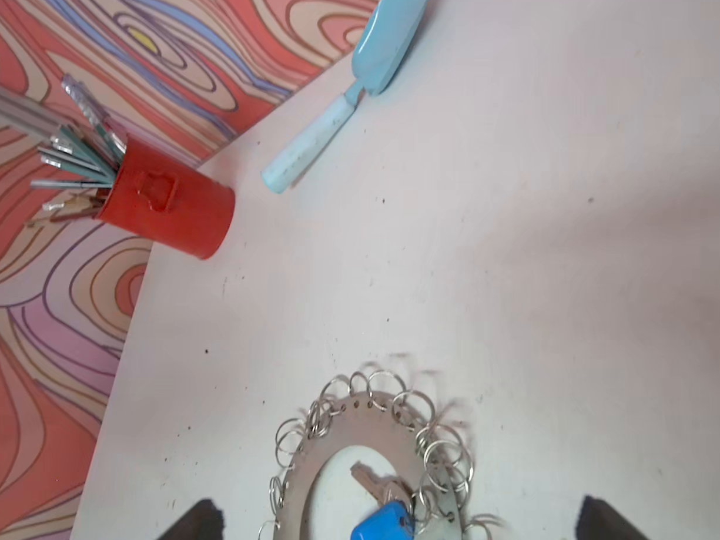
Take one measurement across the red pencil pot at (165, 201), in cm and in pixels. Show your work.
Real span ≈ 8.3 cm
Edge pixels: (155, 240), (186, 166)
Apparent span = sqrt((186 - 155)^2 + (240 - 166)^2) = 80 px
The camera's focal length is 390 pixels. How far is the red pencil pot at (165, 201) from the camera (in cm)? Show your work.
Distance from the camera = focal length * real span / apparent span = 390 * 8.3 / 80 = 40.5 cm
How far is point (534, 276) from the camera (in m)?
0.19
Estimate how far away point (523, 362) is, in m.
0.19
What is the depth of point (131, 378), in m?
0.55
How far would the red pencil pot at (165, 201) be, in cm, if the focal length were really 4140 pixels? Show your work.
Distance from the camera = focal length * real span / apparent span = 4140 * 8.3 / 80 = 429.5 cm
